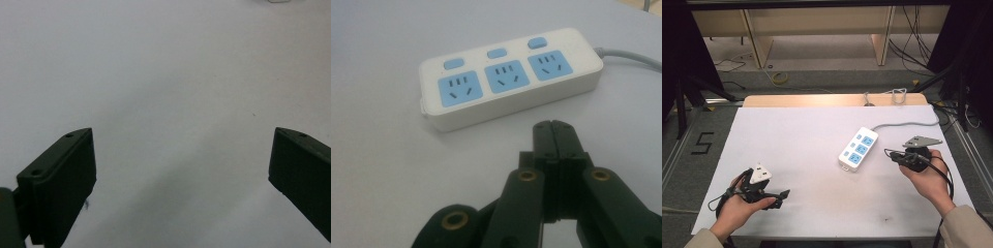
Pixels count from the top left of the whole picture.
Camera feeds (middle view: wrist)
1. Determine the length of the power strip at column 509, row 78. Give it in m. Tell me briefly.
Taking its longest dimension, the power strip at column 509, row 78 measures about 0.167 meters.
